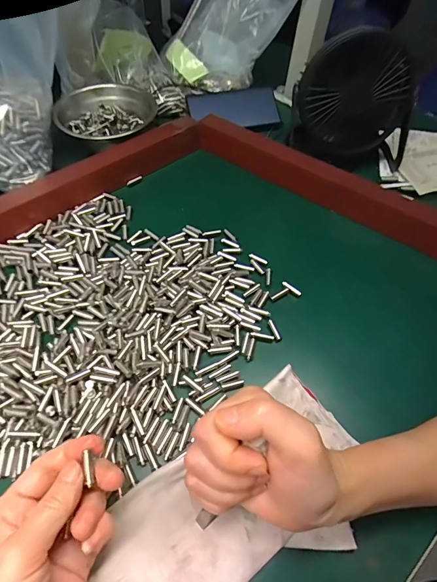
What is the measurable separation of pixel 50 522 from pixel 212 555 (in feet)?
0.35

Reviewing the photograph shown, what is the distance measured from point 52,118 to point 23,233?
6.33 inches

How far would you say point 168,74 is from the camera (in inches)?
20.97

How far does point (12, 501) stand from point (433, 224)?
407mm

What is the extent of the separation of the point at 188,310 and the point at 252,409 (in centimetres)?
16.9

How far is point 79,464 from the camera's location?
213 millimetres

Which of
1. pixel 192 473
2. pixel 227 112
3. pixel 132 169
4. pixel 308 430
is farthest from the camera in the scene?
pixel 227 112

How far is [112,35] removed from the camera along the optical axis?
49.1cm

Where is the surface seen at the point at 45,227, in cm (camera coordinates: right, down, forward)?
(-18.8, -6.9, 39.7)

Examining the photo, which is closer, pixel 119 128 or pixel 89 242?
pixel 89 242

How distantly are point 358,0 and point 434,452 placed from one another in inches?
100.04

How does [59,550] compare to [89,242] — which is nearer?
[59,550]

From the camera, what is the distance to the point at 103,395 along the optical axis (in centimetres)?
28.4

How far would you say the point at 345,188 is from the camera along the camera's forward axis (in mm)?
393

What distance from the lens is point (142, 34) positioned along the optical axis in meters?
0.50

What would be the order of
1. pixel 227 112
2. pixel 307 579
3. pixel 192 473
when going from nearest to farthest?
pixel 192 473
pixel 307 579
pixel 227 112

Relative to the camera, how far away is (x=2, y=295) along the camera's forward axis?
1.134 ft

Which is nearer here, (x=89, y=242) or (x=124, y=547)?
(x=124, y=547)

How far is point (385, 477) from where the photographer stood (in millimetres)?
202

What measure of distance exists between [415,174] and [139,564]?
487 millimetres

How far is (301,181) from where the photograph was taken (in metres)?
0.44

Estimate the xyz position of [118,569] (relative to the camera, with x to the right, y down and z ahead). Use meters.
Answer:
(-0.063, 0.174, 0.227)

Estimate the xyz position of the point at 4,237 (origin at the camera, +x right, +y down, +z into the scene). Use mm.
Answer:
(-225, -57, 382)
